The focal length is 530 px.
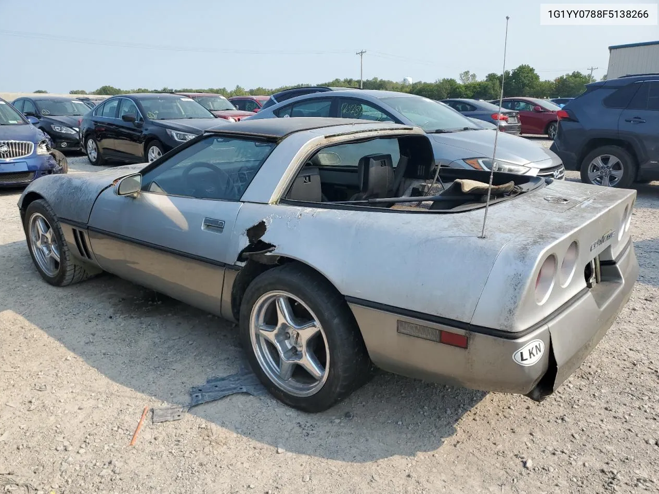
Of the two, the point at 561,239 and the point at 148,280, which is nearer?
the point at 561,239

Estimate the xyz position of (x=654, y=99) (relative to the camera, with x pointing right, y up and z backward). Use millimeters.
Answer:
(4564, 2078, -7499)

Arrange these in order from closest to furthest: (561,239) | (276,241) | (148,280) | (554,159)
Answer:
(561,239)
(276,241)
(148,280)
(554,159)

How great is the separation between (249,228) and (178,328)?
4.09ft

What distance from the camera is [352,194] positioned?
3.68 m

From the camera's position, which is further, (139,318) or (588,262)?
(139,318)

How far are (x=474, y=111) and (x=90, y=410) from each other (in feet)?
45.0

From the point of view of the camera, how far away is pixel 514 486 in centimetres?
221

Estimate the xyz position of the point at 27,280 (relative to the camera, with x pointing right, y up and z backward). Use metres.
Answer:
(-2.62, -0.29, -4.62)

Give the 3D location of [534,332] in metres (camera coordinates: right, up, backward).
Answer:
(0.80, -0.33, -2.09)

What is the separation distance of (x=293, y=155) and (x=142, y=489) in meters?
1.78

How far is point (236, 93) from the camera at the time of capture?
66343 millimetres

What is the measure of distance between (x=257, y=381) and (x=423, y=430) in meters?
0.98

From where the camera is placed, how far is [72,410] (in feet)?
9.18

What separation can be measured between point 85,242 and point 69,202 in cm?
38

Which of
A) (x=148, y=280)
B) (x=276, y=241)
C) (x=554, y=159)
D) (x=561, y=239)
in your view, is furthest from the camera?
(x=554, y=159)

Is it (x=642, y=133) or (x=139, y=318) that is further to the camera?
(x=642, y=133)

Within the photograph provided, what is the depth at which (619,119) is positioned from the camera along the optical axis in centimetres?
767

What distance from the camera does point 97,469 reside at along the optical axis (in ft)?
7.80

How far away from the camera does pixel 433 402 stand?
9.28 feet

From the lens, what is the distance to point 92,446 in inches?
99.3

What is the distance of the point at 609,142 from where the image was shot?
788 cm

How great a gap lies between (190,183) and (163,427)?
1.51m
